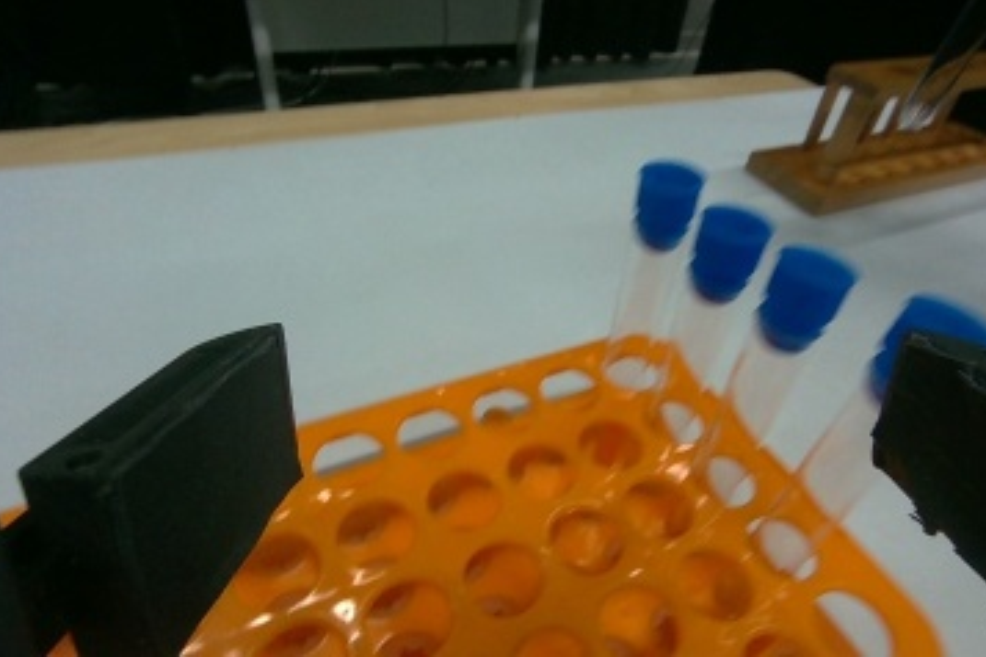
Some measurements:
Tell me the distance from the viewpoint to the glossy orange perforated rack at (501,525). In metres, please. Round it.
0.15 metres
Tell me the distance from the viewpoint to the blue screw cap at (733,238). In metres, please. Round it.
0.13 metres
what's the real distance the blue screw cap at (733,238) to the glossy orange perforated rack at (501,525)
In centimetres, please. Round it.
9 centimetres
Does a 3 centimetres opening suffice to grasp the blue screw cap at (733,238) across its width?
yep
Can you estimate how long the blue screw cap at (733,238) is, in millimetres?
22 millimetres
